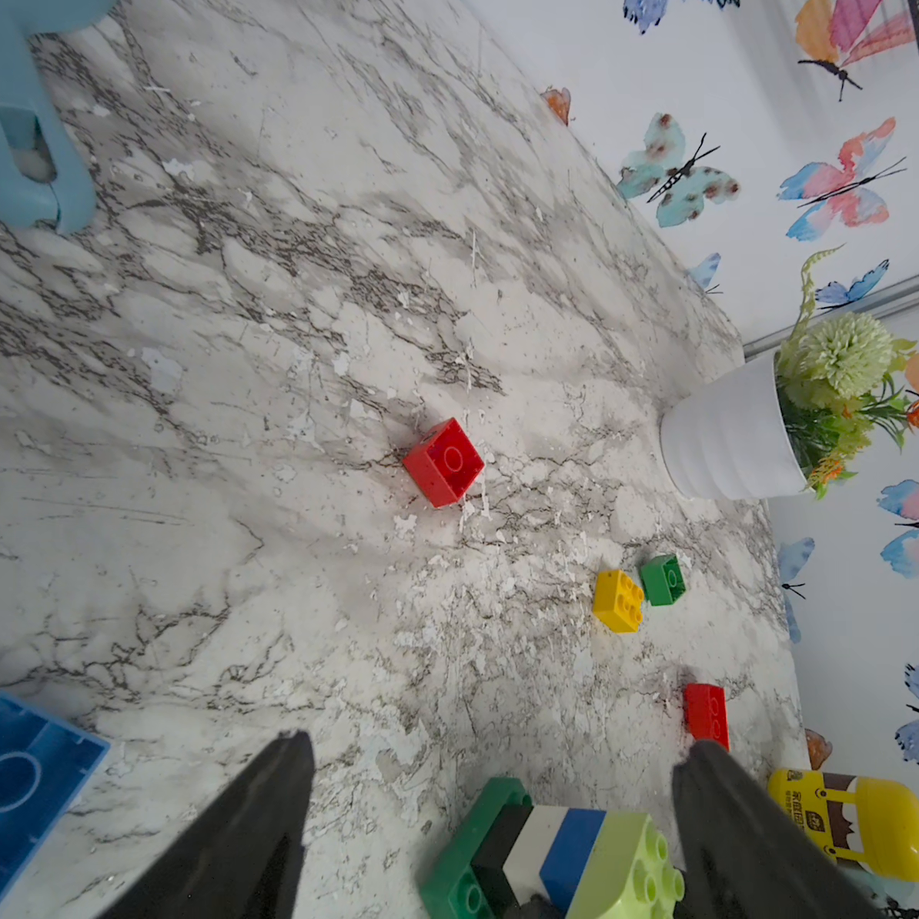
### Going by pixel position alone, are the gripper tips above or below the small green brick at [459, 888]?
above

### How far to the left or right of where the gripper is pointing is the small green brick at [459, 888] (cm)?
left 1.3 centimetres

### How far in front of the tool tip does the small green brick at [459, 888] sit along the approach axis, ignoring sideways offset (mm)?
60 millimetres

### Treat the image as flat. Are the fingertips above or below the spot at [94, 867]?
above

